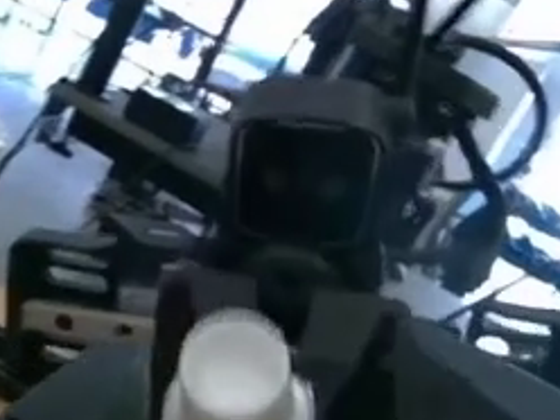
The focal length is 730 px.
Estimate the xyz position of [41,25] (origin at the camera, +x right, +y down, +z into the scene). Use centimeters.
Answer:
(-157.5, -121.6, 469.3)

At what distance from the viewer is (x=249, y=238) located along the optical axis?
0.810ft

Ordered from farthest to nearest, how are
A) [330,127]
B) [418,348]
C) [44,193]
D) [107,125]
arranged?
[44,193], [107,125], [330,127], [418,348]

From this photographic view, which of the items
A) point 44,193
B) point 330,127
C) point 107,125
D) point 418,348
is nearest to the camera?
point 418,348

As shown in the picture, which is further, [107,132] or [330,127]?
[107,132]

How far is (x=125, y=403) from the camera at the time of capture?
83 mm

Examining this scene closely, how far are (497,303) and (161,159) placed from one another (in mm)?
880

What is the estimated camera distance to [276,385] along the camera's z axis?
0.109 meters

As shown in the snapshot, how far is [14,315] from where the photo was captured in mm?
233

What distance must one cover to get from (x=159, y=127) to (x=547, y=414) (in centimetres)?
106.3

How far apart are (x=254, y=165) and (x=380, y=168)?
1.56 inches

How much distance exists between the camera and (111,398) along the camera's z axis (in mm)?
78

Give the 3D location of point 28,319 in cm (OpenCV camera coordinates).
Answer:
(-8.3, 3.6, 23.2)

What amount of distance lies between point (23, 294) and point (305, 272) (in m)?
0.093

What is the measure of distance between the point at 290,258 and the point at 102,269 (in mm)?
62

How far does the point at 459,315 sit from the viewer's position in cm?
23.5

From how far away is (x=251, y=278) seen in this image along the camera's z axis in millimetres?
222

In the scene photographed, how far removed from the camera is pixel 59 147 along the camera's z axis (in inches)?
45.09

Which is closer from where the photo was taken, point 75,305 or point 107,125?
point 75,305

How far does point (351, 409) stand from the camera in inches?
8.35

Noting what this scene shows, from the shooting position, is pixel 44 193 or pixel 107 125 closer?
pixel 107 125

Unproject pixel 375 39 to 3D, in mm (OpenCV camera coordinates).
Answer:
(37, -67, 292)

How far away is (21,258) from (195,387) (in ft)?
0.464
